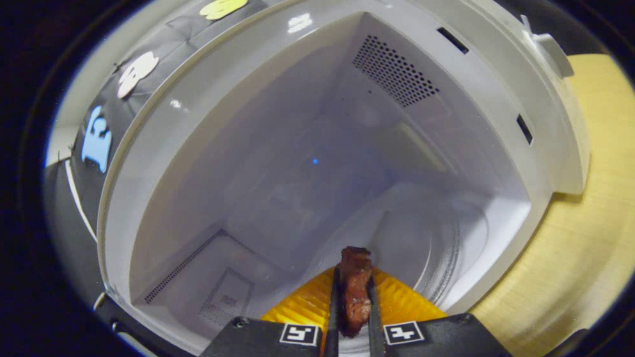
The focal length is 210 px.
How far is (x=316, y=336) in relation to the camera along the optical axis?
5.5 centimetres

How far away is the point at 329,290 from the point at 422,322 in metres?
0.059

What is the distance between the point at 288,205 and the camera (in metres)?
0.373

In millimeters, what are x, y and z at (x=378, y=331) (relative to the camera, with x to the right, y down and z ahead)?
(23, 73, 60)

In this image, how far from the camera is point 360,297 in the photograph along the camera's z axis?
87 mm

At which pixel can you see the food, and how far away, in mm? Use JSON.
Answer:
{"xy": [354, 290], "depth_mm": 93}

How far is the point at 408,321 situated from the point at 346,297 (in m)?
0.036

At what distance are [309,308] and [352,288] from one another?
2.7cm

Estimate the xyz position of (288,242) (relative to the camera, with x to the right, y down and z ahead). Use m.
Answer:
(-0.059, 0.139, 0.373)

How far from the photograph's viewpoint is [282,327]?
61 mm

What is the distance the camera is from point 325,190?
1.218 ft

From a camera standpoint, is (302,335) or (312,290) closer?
(302,335)

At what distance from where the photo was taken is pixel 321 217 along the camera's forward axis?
37.6cm

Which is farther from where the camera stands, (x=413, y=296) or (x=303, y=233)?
(x=303, y=233)

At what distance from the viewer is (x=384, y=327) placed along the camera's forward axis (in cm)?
5.9

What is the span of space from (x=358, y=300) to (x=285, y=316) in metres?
0.038

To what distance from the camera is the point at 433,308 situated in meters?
0.070

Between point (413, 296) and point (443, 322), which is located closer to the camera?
point (443, 322)
